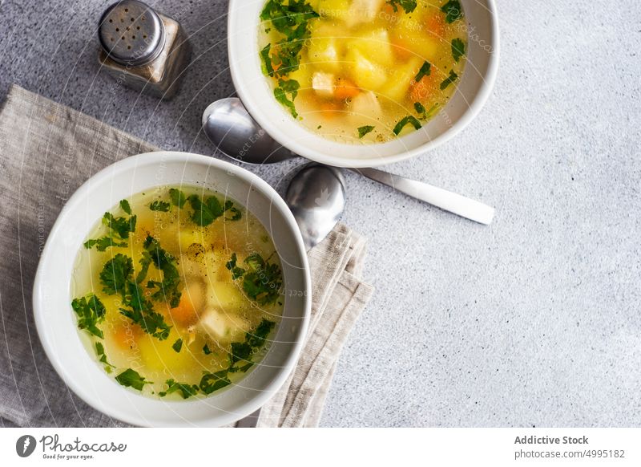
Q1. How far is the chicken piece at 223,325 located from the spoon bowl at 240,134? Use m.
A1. Around 0.13 m, point to point.

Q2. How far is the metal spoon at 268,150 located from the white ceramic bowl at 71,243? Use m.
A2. Around 0.14 m, point to point.

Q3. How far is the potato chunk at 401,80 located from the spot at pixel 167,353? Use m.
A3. Around 0.22 m, point to point.

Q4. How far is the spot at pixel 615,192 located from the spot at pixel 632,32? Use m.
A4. Around 0.11 m, point to point.

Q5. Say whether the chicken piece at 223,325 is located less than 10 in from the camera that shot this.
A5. Nope.

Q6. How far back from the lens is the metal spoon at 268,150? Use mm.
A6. It's roughly 562 mm from the lens.

